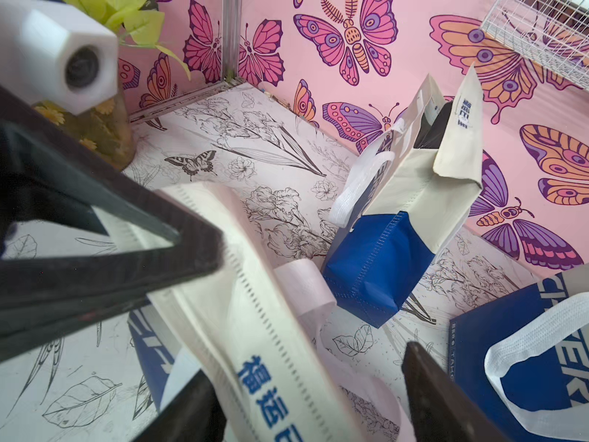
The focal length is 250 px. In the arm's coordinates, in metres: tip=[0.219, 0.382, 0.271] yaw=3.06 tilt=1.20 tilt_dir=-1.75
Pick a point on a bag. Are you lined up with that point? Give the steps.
Bag: at (400, 209)
Where the gripper would land if lowered vertically: (258, 421)
Error right in the image ≈ 0.104 m
Error up in the image ≈ 0.159 m
Image right, in the arm's axes = (cos(yaw), sin(yaw)) = (cos(3.06), sin(3.06)) = (-0.997, 0.082)
Image up, in the arm's axes = (-sin(yaw), cos(yaw)) = (-0.082, -0.997)
Move = error right * image right + error up * image up = 0.104 * (-0.997, 0.082) + 0.159 * (-0.082, -0.997) = (-0.117, -0.150) m
Goal = tip + move = (0.219, 0.382) + (-0.117, -0.150) = (0.102, 0.232) m
Length of the move = sqrt((-0.117)^2 + (-0.150)^2) = 0.190 m
Lined up (within 0.02 m)? 0.190 >= 0.02, so no
